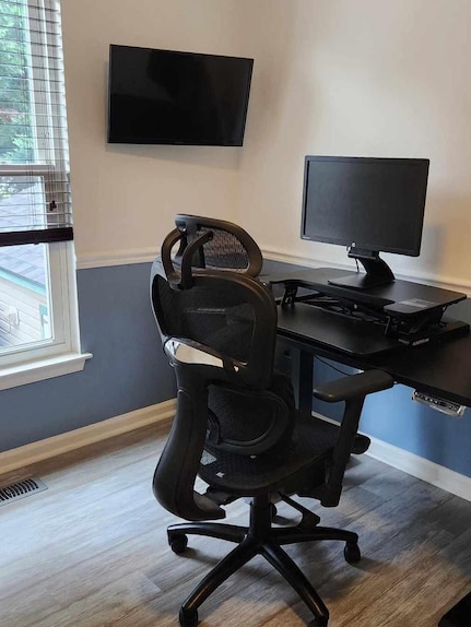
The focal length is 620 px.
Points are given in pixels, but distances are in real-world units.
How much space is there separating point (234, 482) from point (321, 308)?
934mm

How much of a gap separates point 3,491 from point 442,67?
2455 mm

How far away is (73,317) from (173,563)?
1259 millimetres

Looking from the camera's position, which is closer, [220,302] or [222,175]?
[220,302]

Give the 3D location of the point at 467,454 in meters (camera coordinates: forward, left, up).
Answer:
(2.52, -0.95, -0.58)

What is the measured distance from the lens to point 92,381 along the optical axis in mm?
3035

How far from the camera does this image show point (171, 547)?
224cm

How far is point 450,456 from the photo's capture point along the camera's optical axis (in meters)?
2.57

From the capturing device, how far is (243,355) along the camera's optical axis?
157cm

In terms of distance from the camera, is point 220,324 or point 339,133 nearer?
point 220,324

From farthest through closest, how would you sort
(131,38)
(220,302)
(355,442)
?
(131,38) → (355,442) → (220,302)

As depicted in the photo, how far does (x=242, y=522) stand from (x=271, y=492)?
750 millimetres

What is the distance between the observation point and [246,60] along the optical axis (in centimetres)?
300

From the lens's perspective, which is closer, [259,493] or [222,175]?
[259,493]

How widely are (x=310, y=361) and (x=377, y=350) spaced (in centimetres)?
78

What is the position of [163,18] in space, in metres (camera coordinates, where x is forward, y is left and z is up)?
(2.93, 0.34, 1.39)

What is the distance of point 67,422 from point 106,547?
845 millimetres

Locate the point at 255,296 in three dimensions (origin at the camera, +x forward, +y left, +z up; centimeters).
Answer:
(144, -5, 4)

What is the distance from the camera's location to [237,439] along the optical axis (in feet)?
5.78

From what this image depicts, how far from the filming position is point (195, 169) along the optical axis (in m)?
3.21

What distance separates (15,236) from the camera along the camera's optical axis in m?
2.66

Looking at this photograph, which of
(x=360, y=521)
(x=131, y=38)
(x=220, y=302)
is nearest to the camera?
(x=220, y=302)

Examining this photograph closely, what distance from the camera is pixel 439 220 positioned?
2.49 m
